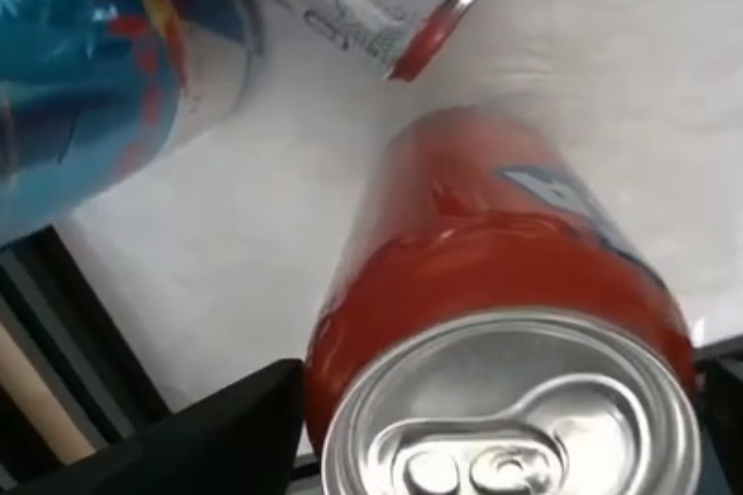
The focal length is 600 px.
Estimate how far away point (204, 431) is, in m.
0.07
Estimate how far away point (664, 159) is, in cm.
19.3
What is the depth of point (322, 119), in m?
0.18
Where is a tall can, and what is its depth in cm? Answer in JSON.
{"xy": [503, 375], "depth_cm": 8.3}
